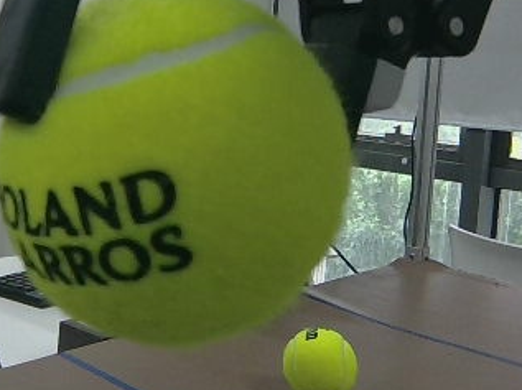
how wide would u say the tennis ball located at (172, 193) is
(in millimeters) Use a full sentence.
The true width of the tennis ball located at (172, 193) is 54 millimeters.
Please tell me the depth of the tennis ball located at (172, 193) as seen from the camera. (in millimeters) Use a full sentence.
The depth of the tennis ball located at (172, 193) is 121 millimeters.
